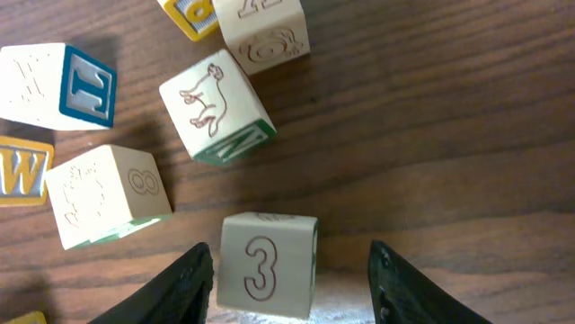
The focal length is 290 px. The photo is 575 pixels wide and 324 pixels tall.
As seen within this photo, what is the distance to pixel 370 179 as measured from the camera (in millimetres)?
120

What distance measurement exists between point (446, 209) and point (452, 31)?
0.244 ft

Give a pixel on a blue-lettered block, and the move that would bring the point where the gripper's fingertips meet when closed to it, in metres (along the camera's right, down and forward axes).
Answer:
(58, 85), offset (-0.088, -0.064, 0.018)

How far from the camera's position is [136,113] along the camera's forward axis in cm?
14.0

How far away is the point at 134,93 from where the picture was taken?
0.465 feet

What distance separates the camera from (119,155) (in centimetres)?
11.1

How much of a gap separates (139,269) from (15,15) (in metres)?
0.15

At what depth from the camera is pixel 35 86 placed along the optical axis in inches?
4.52

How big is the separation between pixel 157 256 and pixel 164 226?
14 mm

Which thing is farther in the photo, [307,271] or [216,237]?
[216,237]

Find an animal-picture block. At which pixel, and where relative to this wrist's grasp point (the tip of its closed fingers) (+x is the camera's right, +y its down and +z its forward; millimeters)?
[216, 106], offset (-24, -53, 6)

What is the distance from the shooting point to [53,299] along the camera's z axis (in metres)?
0.14

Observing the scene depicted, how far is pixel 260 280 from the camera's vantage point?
92 mm

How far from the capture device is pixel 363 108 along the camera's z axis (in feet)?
0.41

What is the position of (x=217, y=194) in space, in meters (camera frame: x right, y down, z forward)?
(-0.030, 0.015, 0.129)

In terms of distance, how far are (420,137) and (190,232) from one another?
10.6 cm

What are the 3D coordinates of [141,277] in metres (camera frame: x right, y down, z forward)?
(-0.065, 0.053, 0.131)

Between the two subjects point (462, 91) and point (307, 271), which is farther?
point (462, 91)

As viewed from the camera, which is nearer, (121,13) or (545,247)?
(545,247)
